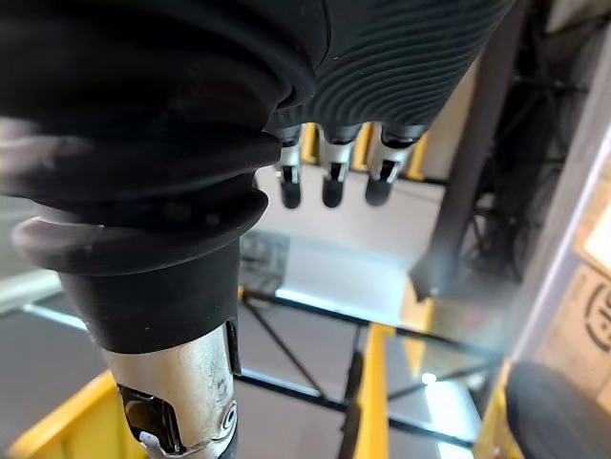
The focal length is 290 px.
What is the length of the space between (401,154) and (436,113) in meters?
0.038

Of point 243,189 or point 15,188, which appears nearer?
point 15,188

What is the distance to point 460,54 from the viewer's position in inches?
2.99

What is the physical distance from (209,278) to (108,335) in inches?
1.05

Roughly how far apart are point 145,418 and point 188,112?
3.16 inches

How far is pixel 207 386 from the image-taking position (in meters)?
0.083

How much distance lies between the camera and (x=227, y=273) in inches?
3.02

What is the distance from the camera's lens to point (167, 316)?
0.229 ft

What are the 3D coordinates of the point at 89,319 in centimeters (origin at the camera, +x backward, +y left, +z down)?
(-6.8, 4.9, 1.8)

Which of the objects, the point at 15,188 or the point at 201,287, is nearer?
the point at 15,188

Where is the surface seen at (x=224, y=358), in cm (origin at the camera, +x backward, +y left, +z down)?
(-8.6, 2.2, 3.5)

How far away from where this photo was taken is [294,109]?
0.095 metres

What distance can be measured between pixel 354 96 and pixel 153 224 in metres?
0.069

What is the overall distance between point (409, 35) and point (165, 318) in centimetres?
8.9

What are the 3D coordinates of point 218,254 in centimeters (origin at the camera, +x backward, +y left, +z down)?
(-7.0, 2.0, 0.3)

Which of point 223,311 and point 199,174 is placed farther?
point 223,311

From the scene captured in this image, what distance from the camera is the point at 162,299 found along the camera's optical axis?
6.7 cm

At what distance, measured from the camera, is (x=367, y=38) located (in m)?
0.068

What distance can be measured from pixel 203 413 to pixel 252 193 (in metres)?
0.065

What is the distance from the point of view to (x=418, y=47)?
72 mm

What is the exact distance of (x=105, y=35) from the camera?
0.039 m
